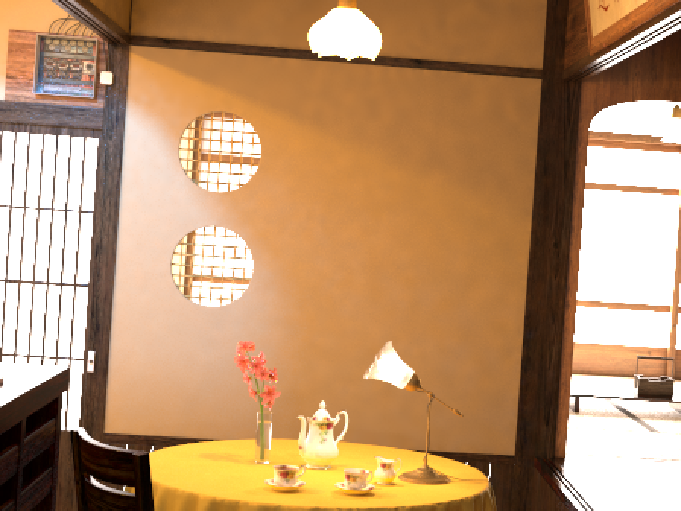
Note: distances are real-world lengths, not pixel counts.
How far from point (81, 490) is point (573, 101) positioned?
3.86 metres

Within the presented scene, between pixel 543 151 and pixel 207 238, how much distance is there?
11.2 m

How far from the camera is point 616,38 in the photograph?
18.3ft

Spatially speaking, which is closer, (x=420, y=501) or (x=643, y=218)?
(x=420, y=501)

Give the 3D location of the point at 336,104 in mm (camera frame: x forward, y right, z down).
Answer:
(7058, -16, -790)

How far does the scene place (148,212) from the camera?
707 cm

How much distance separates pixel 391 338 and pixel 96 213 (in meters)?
1.65

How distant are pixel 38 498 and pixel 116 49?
8.88 ft

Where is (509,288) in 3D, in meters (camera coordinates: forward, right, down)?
(7.09, 0.90, 0.17)

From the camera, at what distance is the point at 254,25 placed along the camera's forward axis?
7.04m

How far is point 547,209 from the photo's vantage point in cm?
707

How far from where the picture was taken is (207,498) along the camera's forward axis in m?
4.52

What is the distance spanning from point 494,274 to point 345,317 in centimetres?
82

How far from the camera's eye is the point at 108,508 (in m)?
3.92

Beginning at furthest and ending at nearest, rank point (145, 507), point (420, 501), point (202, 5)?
point (202, 5) → point (420, 501) → point (145, 507)

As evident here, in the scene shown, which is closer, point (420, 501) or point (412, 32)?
point (420, 501)

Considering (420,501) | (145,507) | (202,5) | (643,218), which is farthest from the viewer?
(643,218)

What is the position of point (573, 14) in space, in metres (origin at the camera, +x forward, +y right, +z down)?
(6.84, 1.20, -1.24)

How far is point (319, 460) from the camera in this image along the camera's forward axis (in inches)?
199

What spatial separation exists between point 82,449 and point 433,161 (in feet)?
11.3

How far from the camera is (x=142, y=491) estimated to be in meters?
3.79

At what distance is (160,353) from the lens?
7.09 metres

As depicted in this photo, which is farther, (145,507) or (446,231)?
(446,231)
